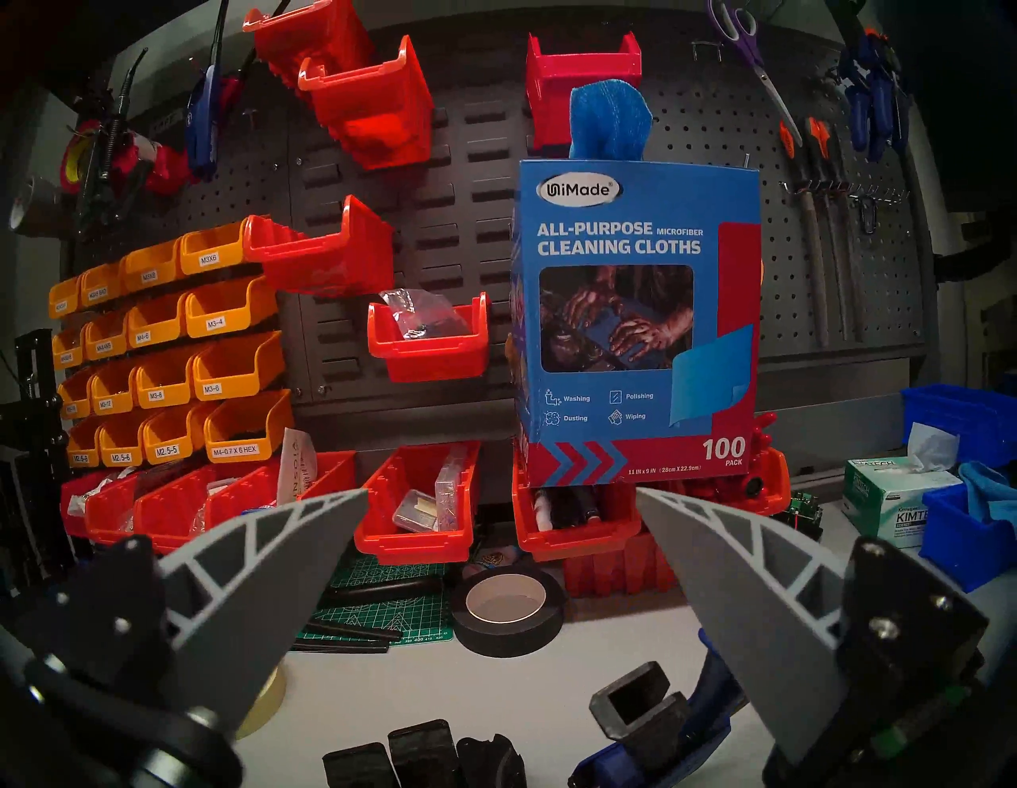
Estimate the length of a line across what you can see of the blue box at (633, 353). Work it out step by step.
Actual size ≈ 23.3 cm
Endpoints: (630, 482), (639, 161)
Size in pixels = √((639 − 630)² + (482 − 161)²) = 321 px
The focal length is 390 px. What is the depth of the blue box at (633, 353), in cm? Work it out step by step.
Depth = focal length × actual size / size in pixels = 390 × 23.3 / 321 = 28.3 cm
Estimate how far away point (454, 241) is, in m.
0.47
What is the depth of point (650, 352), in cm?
27.5
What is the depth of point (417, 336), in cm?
35.6
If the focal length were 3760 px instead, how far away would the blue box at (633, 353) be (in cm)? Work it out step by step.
Depth = focal length × actual size / size in pixels = 3760 × 23.3 / 321 = 272.9 cm
